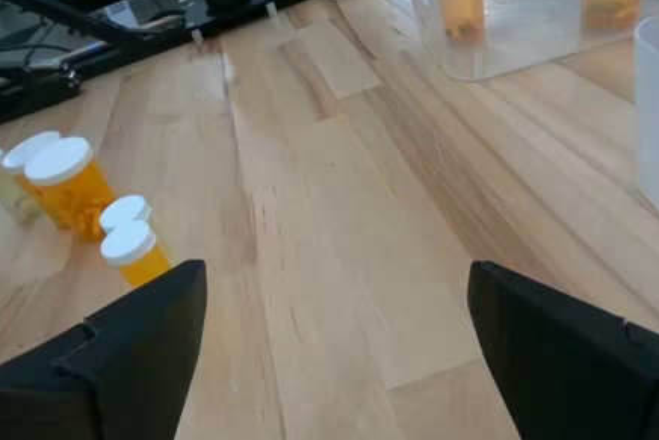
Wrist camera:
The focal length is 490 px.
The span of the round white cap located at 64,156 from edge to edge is 0.04m.
